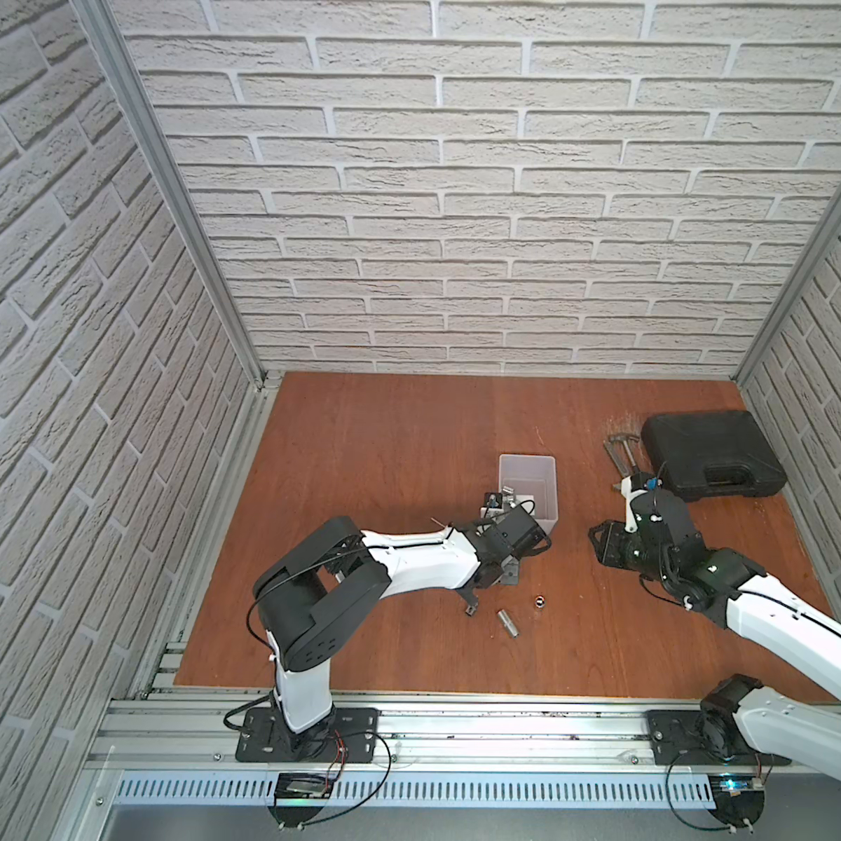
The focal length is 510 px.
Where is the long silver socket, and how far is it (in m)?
(504, 619), 0.860 m
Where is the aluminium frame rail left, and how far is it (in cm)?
(75, 804), 70.8 cm
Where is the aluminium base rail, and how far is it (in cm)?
(537, 755), 74.8 cm
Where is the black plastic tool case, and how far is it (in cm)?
(690, 455), 101.4 cm
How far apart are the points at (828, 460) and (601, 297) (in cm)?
54.2
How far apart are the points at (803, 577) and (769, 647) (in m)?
0.476
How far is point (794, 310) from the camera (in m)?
1.072
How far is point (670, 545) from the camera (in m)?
0.634
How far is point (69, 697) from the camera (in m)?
0.701
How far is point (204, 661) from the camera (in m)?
0.825
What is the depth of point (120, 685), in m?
0.802
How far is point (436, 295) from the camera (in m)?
1.100
